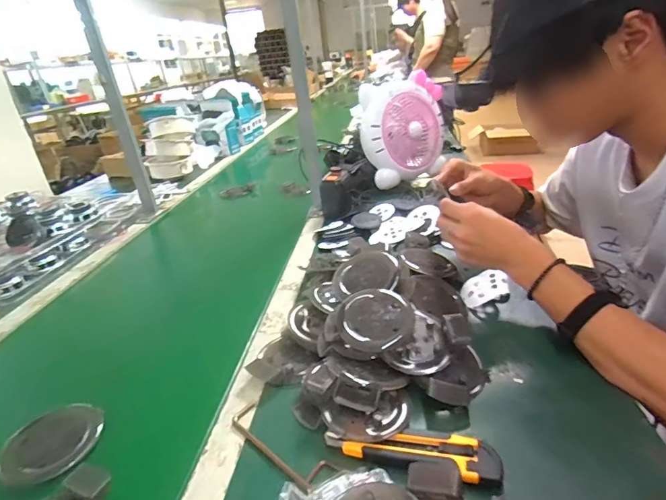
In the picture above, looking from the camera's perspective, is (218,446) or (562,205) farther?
(562,205)

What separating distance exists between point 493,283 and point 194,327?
75.6 cm

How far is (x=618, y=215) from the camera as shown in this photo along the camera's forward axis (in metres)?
0.643

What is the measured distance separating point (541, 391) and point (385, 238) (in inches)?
16.10

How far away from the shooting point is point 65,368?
827 mm

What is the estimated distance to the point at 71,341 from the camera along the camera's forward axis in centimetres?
85.1

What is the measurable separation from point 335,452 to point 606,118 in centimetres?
50.5

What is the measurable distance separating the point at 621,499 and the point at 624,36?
0.443 metres

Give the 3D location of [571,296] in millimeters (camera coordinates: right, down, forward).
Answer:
(273, 53, 457)

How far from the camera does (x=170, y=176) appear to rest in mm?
1296

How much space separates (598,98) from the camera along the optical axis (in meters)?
0.482

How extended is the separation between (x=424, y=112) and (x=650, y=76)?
0.616 meters

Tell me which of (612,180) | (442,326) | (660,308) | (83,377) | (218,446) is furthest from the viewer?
(83,377)

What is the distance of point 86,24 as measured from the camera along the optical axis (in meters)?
0.857

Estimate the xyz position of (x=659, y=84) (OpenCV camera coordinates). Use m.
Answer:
(0.378, -0.191, 0.458)

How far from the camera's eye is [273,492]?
14.38 inches

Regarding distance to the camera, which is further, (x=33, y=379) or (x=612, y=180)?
(x=33, y=379)

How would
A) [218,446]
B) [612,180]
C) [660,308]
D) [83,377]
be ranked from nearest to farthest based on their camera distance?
[218,446] → [660,308] → [612,180] → [83,377]

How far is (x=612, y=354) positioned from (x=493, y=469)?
7.41 inches

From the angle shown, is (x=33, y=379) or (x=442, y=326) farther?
(x=33, y=379)

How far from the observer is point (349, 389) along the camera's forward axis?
16.37 inches

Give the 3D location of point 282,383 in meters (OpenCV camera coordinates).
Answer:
(-0.058, 0.155, 0.479)

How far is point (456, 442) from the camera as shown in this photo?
367mm
